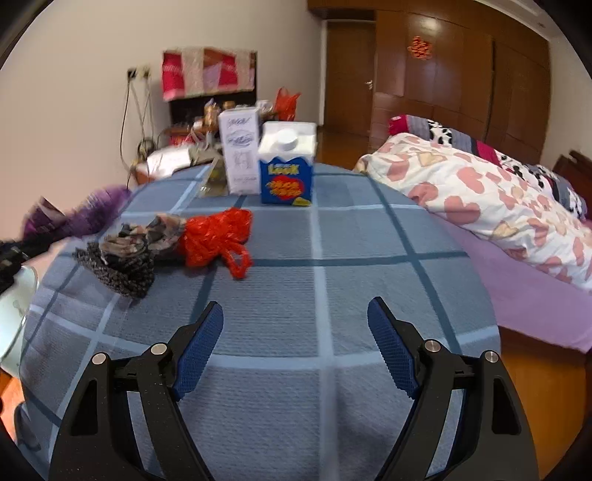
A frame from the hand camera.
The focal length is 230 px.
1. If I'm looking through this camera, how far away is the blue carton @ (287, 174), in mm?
297 mm
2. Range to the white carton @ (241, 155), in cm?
31.0 cm
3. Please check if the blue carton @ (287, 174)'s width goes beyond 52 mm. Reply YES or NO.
YES
